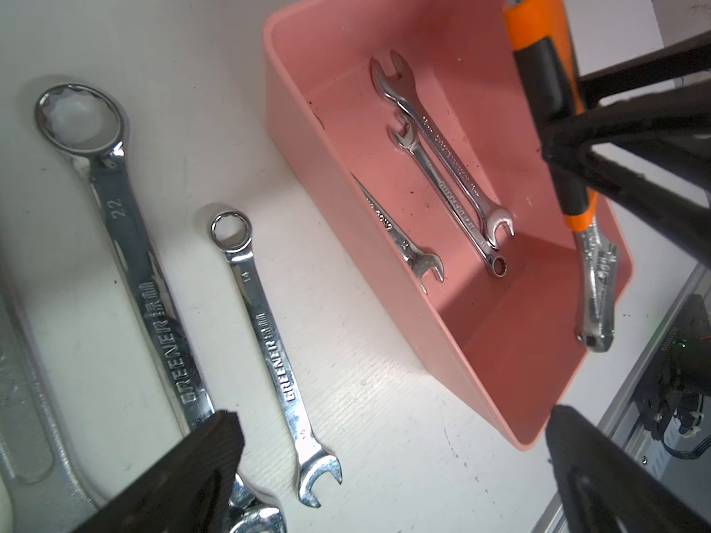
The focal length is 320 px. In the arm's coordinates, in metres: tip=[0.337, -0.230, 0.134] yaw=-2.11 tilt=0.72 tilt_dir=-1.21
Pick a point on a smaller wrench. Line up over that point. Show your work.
Smaller wrench: at (407, 141)
Going straight down, the gripper lands at: (304, 339)
Gap right in the image ~ 0.072 m
Gap up in the image ~ 0.129 m
Image right, in the arm's axes = (cos(yaw), sin(yaw)) = (cos(-2.11), sin(-2.11)) = (-0.513, -0.858)
Image up, in the arm's axes = (-sin(yaw), cos(yaw)) = (0.858, -0.513)
Move = gap right * image right + gap up * image up = 0.072 * (-0.513, -0.858) + 0.129 * (0.858, -0.513) = (0.074, -0.128) m
Goal = tip + move = (0.337, -0.230) + (0.074, -0.128) = (0.411, -0.358) m
Distance to move = sqrt(0.074**2 + (-0.128)**2) = 0.148 m
Lined up before the move (within 0.02 m)? 0.148 >= 0.02, so no
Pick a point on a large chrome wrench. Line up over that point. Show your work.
Large chrome wrench: at (104, 175)
Going straight down, the gripper lands at: (304, 339)
Gap right in the image ~ -0.098 m
Gap up in the image ~ 0.084 m
Image right, in the arm's axes = (cos(yaw), sin(yaw)) = (cos(-2.11), sin(-2.11)) = (-0.513, -0.858)
Image up, in the arm's axes = (-sin(yaw), cos(yaw)) = (0.858, -0.513)
Move = gap right * image right + gap up * image up = -0.098 * (-0.513, -0.858) + 0.084 * (0.858, -0.513) = (0.122, 0.041) m
Goal = tip + move = (0.337, -0.230) + (0.122, 0.041) = (0.459, -0.189) m
Distance to move = sqrt(0.122**2 + 0.041**2) = 0.129 m
Lined up before the move (within 0.02 m)? 0.129 >= 0.02, so no
